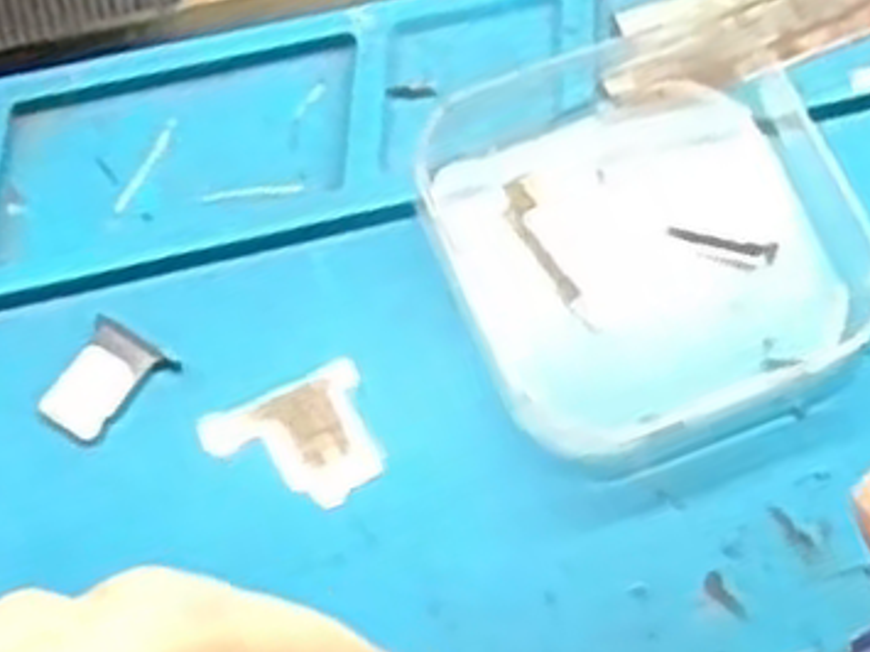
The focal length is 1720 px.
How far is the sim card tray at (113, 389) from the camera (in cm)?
26.6
